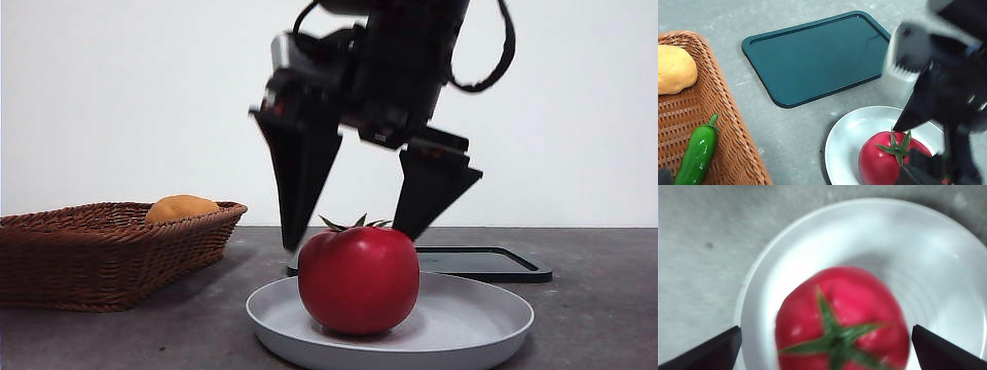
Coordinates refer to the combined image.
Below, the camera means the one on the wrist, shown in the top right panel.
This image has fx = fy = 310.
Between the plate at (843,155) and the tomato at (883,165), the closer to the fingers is the tomato.
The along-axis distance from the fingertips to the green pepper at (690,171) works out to 18 cm.
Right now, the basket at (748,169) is 21 cm from the gripper tips.
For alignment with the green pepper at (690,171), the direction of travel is left.
